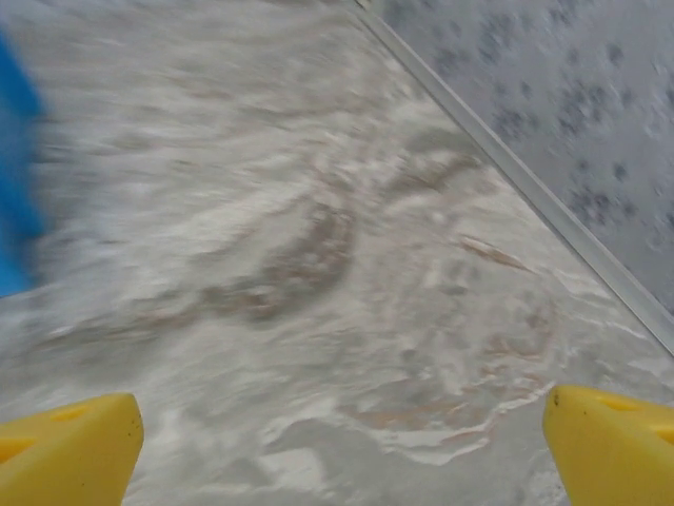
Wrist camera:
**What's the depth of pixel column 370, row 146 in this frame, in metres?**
0.343 m

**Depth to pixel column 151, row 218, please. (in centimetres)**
29.1 cm

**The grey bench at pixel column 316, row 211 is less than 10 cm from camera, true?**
No

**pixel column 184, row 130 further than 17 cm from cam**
Yes

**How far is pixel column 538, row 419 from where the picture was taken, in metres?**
0.225 m

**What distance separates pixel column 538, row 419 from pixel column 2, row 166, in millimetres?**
352 mm

